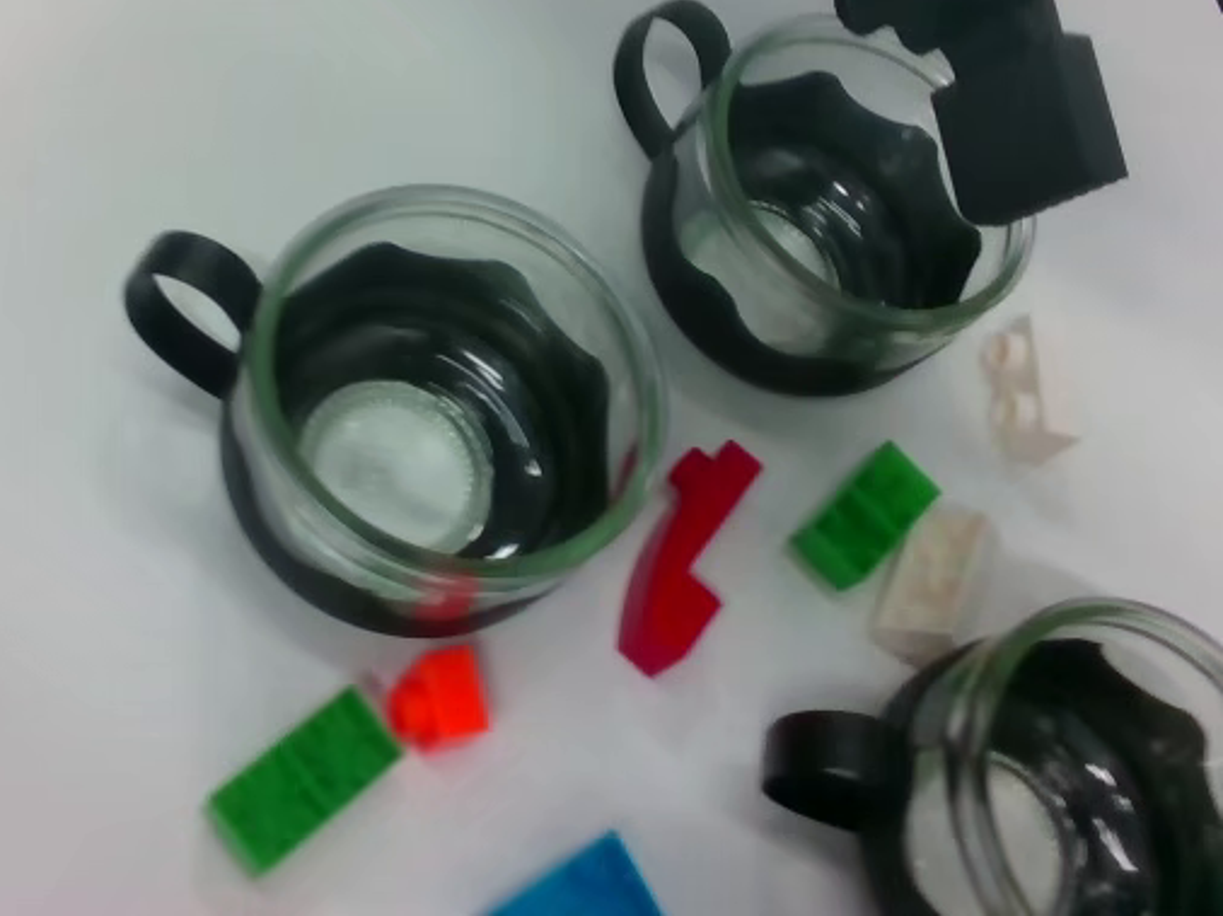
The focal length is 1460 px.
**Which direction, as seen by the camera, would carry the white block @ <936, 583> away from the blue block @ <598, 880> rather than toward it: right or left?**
right

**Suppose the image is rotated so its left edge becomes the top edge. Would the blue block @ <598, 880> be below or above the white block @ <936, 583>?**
above

